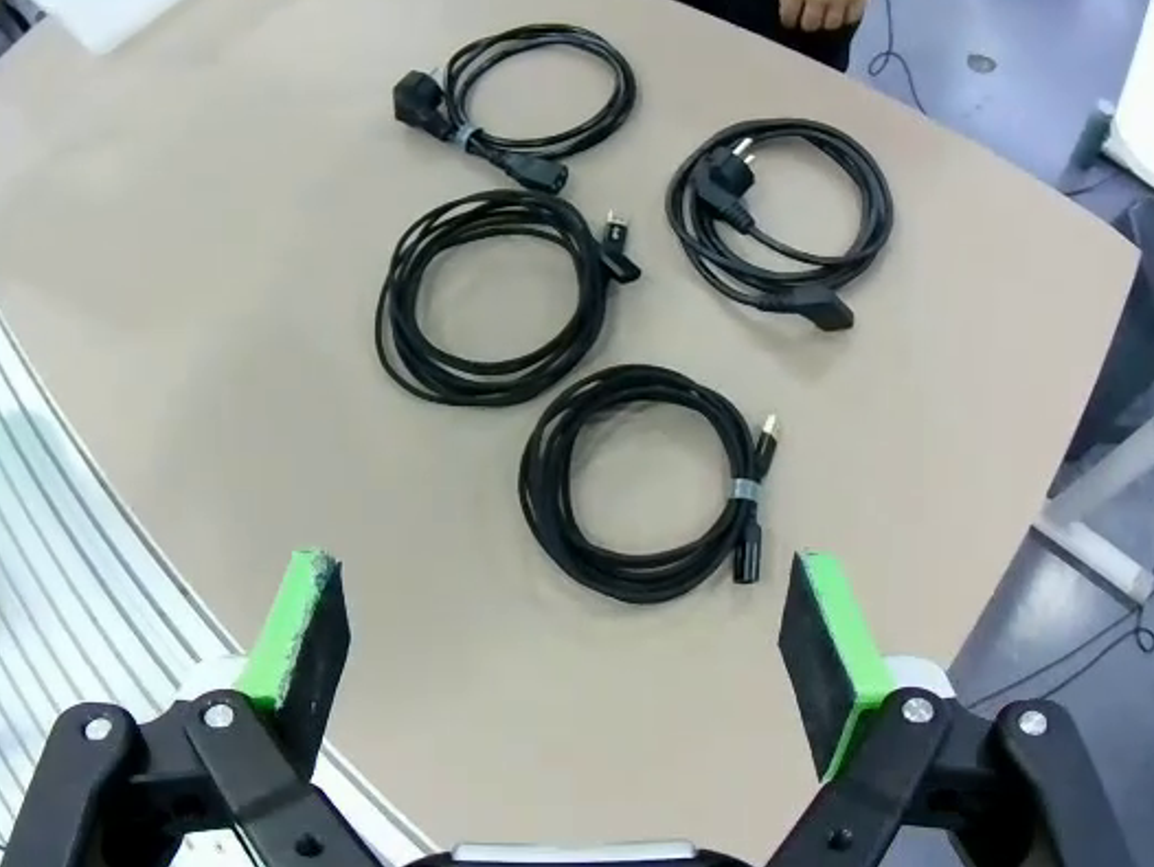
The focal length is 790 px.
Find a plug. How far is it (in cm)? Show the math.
Pixel: (725, 174)
Opposite edges: (694, 186), (749, 186)
Apparent span = 749 - 694 = 55 px
Actual span: about 3.7 cm
Distance = focal length * actual span / apparent span = 790 * 3.7 / 55 = 53.1 cm
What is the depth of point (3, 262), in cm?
63.4
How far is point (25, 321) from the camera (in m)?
0.594
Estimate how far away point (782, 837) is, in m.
0.353
